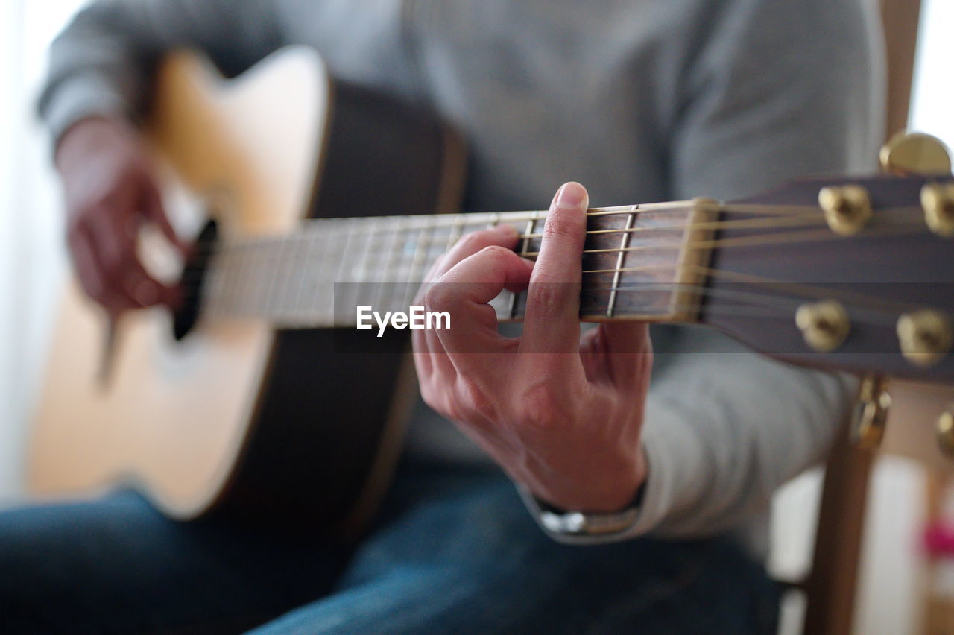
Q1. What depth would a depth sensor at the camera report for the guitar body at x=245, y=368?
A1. About 0.738 m.

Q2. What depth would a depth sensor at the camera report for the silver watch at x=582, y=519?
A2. About 0.560 m.

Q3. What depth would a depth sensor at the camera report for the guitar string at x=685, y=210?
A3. About 0.439 m.

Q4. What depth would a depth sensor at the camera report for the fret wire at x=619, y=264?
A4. About 0.454 m.

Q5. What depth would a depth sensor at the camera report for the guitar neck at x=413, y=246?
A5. About 0.558 m.

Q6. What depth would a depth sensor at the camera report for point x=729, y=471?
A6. About 0.597 m.

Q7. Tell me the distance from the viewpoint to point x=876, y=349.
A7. About 0.405 m.

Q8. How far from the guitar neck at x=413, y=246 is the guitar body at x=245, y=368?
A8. About 0.223 m.

